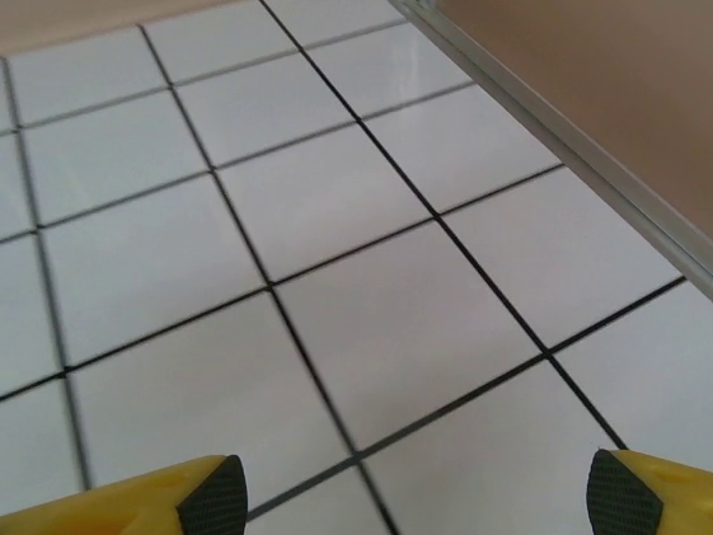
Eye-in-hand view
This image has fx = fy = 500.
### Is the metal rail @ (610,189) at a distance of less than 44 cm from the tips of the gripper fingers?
yes

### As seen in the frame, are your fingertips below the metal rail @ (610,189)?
yes

